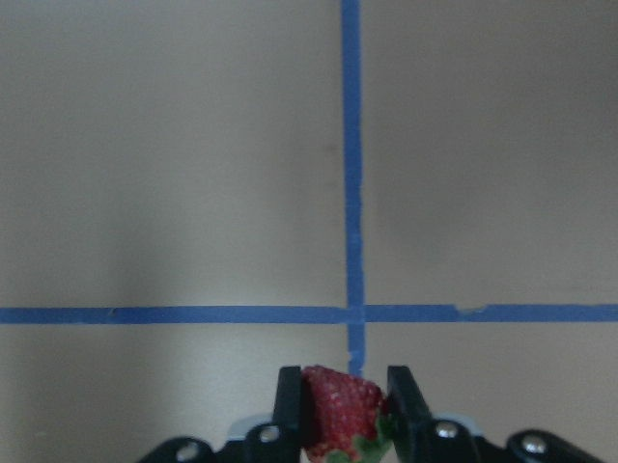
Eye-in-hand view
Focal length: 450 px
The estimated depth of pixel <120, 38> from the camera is 0.245 meters.
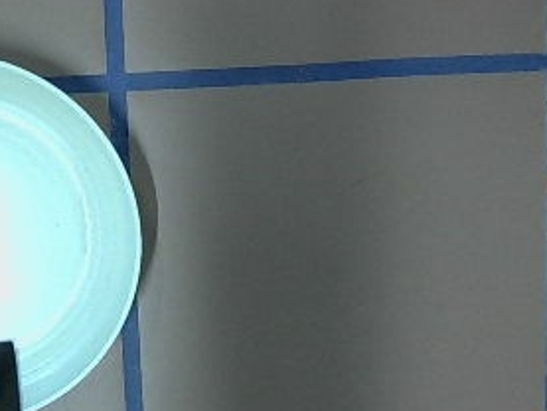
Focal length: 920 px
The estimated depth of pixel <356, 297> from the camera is 0.520 meters.
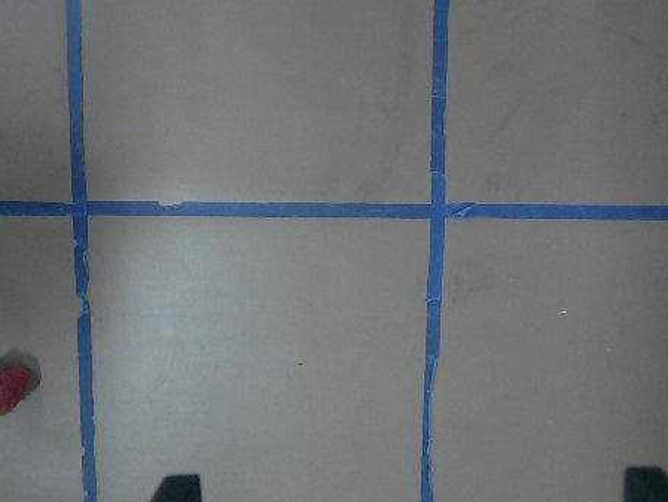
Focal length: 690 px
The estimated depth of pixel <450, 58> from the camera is 0.456 meters.
